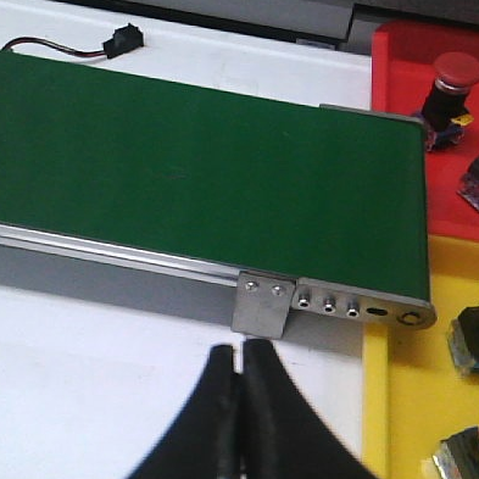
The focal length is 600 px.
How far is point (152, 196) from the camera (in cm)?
37.0
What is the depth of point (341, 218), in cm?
37.1
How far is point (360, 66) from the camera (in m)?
0.580
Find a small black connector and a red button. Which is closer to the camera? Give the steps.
Small black connector: at (127, 38), depth ≈ 55.9 cm
Red button: at (457, 68), depth ≈ 46.0 cm
Comparison: 46.0 < 55.9
Answer: red button
